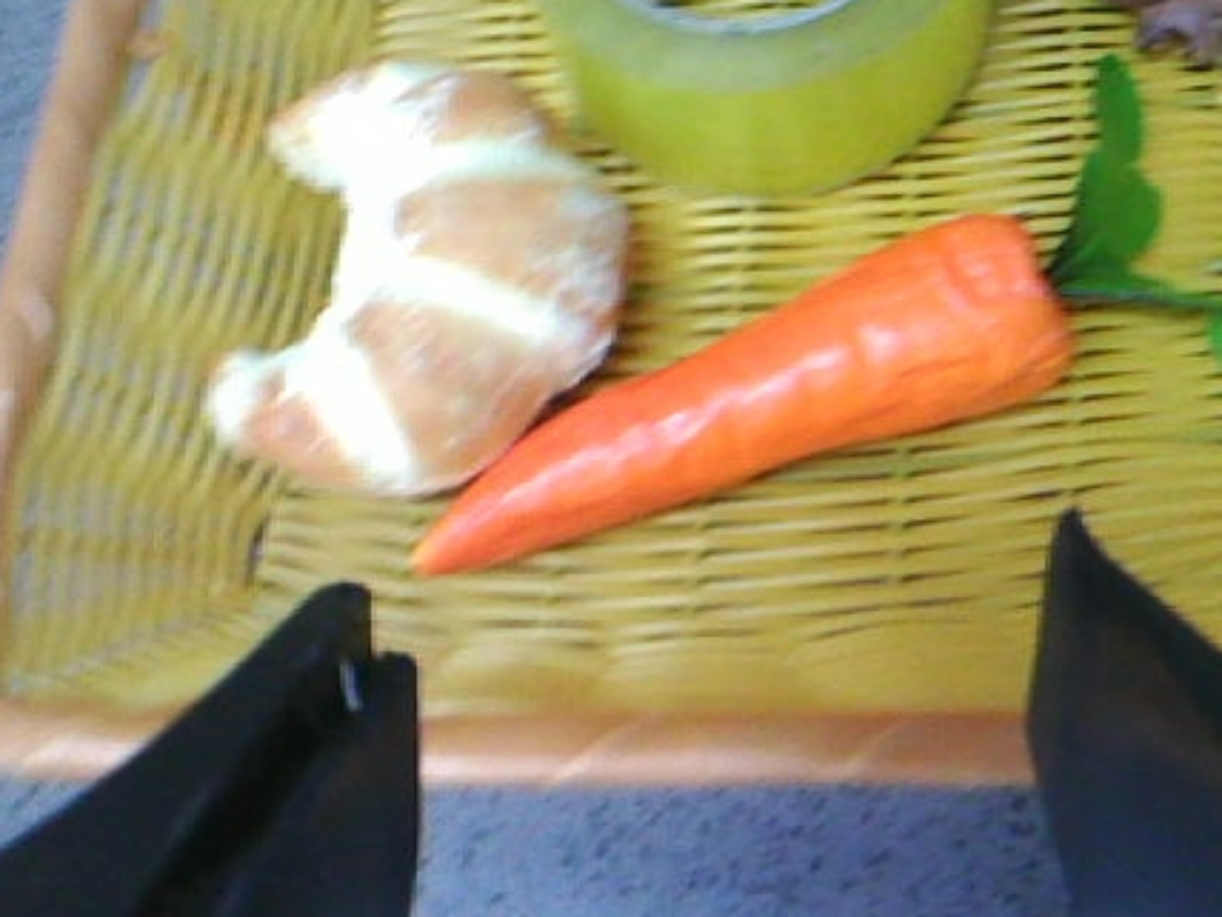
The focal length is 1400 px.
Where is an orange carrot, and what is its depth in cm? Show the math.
Pixel: (940, 329)
Endpoints: (456, 503), (1049, 287)
Size in the image = sqrt((1049 - 456)^2 + (503 - 287)^2) = 631 px
Actual size: about 12.7 cm
Depth = focal length * actual size / size in the image = 1400 * 12.7 / 631 = 28.2 cm
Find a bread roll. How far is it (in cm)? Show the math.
Pixel: (483, 244)
Endpoints: (382, 492), (478, 71)
Size in the image = sqrt((478 - 382)^2 + (492 - 71)^2) = 432 px
Actual size: about 9.2 cm
Depth = focal length * actual size / size in the image = 1400 * 9.2 / 432 = 29.8 cm
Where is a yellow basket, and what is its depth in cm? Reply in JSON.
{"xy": [826, 621], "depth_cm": 28.9}
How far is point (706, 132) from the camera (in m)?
0.306
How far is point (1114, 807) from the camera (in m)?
0.097
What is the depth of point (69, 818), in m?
0.080
